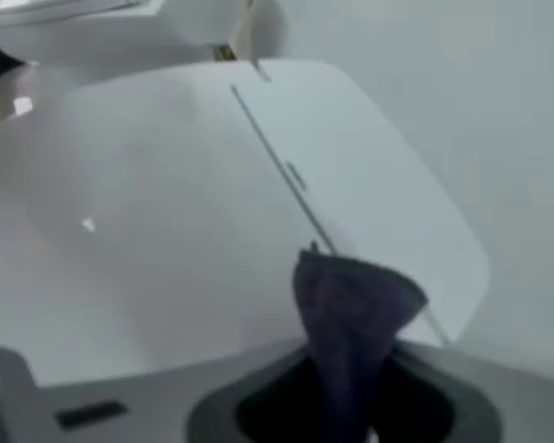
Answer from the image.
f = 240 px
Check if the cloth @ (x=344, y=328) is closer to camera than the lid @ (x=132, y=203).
Yep.

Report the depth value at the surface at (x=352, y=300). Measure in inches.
Its depth is about 3.6 in.

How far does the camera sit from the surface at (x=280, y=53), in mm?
I'd say 684 mm.

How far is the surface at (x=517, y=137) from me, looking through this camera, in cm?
Roughly 22.8 cm.

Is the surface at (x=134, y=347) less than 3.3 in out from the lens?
Nope.

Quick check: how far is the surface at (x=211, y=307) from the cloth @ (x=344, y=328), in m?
roughly 0.095 m

